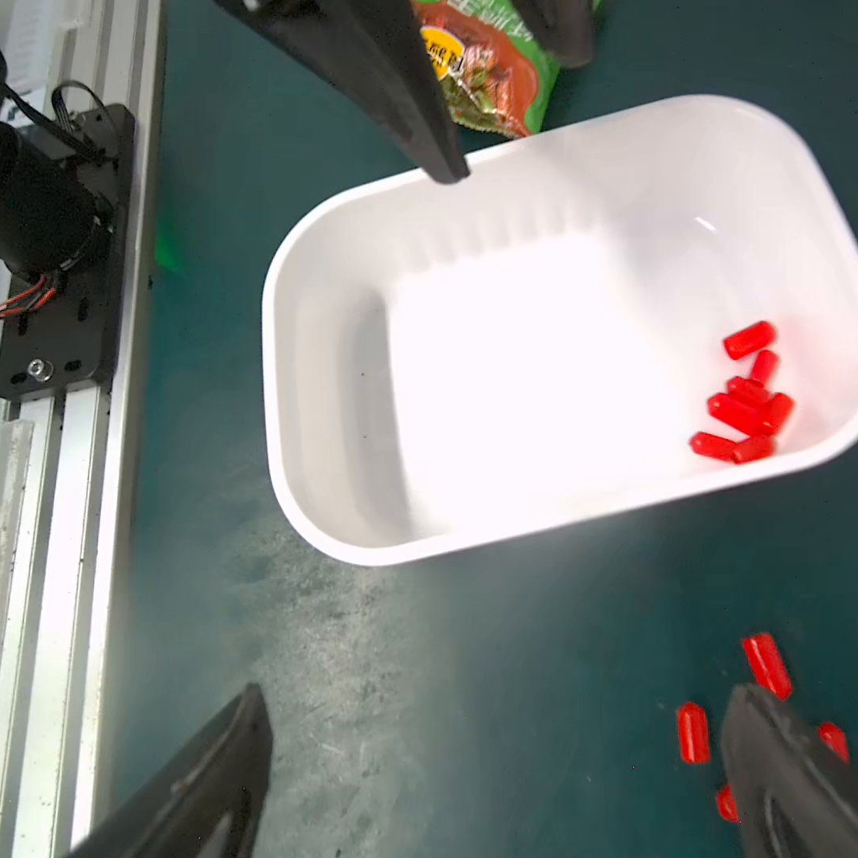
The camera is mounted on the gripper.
From where the picture was taken, the white storage box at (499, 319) is about 30 centimeters away.
Projected onto the approach axis, the distance from the fingertips to the snack packet comes to 29 centimeters.
Lining the jaws up with the snack packet requires a translation of 0 centimeters right and 12 centimeters up.
